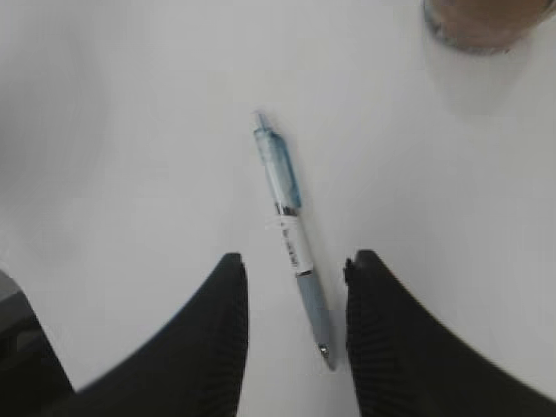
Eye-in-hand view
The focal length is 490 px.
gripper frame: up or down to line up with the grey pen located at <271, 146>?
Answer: down
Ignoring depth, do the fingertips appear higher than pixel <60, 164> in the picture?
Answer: no
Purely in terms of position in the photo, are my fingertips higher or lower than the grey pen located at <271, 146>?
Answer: lower
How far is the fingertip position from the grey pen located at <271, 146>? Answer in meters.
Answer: 0.158 m
